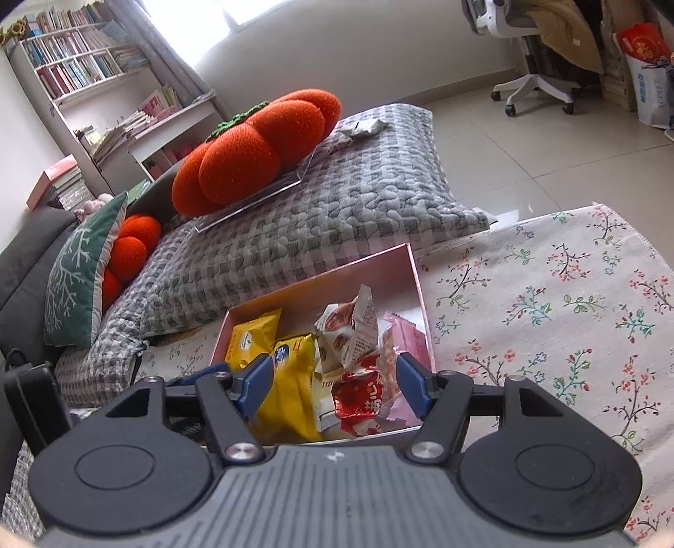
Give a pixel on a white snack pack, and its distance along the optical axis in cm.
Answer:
(350, 329), 27.5 cm

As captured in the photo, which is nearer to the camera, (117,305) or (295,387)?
(295,387)

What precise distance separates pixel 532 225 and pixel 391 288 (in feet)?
0.604

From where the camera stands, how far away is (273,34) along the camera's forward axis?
4.873ft

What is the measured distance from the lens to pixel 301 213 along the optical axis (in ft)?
1.392

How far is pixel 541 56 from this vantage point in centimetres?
101.6

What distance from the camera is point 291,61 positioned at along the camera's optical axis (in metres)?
1.621

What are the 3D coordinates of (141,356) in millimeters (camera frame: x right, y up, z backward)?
(-349, -125, -482)

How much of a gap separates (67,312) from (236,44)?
1931 millimetres

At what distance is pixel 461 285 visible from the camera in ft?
1.001

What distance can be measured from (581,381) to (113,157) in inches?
65.09

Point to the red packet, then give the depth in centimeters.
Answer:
[362, 401], 21.8 centimeters

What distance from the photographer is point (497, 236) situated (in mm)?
318

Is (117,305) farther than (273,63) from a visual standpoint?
No

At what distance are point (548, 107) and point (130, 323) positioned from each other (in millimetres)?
1867

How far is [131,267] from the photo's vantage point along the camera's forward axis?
648 millimetres

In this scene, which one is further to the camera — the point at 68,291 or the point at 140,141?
the point at 140,141

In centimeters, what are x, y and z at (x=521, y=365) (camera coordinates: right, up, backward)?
(15.5, -6.4, -22.0)

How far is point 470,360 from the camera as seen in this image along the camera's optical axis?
0.248 meters
